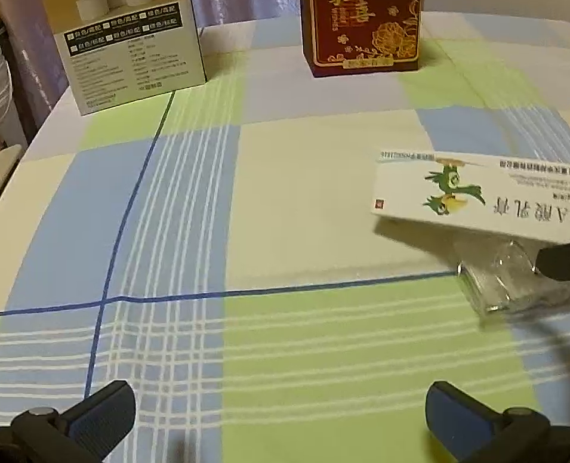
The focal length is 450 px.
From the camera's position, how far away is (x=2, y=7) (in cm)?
112.9

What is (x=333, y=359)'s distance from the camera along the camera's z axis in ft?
0.668

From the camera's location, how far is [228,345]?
21.4cm

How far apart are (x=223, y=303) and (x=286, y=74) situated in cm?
27.7

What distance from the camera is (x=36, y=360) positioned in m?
0.214

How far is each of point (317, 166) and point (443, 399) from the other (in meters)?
0.212

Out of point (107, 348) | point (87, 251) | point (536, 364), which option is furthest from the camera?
point (87, 251)

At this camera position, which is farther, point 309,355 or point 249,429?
point 309,355

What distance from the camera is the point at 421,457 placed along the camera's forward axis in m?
0.164

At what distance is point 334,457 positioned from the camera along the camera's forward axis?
6.63 inches

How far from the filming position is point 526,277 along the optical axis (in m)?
0.202

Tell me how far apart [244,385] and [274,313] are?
1.68 inches

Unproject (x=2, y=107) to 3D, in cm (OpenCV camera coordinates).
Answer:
(-87.0, -40.9, 114.4)

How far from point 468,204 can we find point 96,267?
0.714 ft

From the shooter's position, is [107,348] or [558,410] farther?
[107,348]

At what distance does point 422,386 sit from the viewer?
0.618 ft

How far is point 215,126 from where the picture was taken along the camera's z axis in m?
0.362

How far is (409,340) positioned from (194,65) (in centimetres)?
33.3

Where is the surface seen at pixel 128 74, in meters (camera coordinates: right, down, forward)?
(-0.150, -0.155, 0.396)

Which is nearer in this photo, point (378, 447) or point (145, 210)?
point (378, 447)

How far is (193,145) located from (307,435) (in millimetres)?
245

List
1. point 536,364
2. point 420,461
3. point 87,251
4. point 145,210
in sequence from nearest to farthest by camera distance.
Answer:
point 420,461, point 536,364, point 87,251, point 145,210

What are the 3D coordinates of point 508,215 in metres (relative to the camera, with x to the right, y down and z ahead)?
(0.108, -0.010, 0.197)
